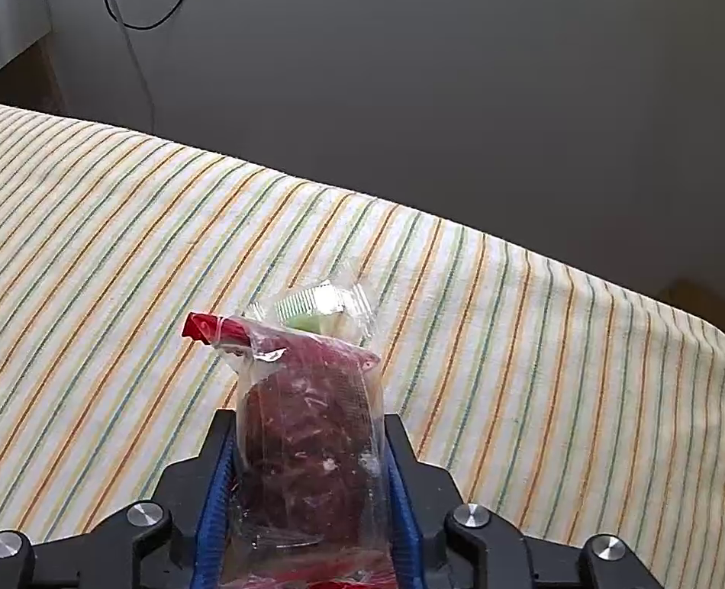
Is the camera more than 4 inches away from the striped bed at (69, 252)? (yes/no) yes
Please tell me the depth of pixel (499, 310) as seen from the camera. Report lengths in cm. 16.1 centimetres
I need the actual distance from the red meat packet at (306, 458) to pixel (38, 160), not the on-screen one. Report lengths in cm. 18.7 centimetres
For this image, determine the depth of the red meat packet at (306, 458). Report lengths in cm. 9.0 centimetres
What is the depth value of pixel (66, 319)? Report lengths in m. 0.135 metres
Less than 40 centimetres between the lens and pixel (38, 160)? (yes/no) yes
